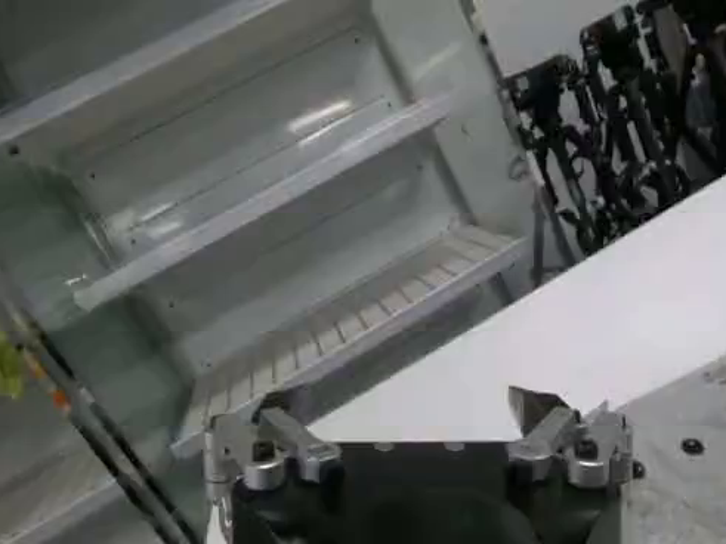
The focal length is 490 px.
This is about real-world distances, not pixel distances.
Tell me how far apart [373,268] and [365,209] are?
172 millimetres

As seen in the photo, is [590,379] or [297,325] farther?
[297,325]

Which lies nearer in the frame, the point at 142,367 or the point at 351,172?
the point at 142,367

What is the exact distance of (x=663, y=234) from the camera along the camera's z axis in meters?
0.675

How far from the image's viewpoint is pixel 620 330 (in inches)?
20.95

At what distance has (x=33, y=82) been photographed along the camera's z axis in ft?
4.045

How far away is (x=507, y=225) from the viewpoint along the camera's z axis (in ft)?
4.750

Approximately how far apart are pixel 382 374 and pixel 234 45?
941mm

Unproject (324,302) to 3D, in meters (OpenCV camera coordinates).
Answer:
(-0.109, 0.088, 1.413)

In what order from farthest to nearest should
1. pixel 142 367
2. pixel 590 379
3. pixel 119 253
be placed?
pixel 119 253, pixel 142 367, pixel 590 379

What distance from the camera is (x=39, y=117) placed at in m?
0.936

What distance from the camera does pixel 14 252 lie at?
2.931ft

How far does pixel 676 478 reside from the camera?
329mm

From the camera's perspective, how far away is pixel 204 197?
1.332 m

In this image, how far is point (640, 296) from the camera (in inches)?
22.37

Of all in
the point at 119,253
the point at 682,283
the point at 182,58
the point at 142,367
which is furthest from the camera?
the point at 119,253

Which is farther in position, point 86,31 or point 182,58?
point 86,31

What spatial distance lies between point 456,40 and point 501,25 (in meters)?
0.751

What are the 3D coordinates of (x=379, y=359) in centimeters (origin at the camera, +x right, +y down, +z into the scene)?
(4.9, 25.9, 143.6)

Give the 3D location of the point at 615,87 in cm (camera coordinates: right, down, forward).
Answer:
(68.9, -50.1, 130.5)

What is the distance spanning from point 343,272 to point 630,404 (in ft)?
3.421

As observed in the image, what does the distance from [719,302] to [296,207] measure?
1057 millimetres

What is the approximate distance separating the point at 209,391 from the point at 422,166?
2.760 ft
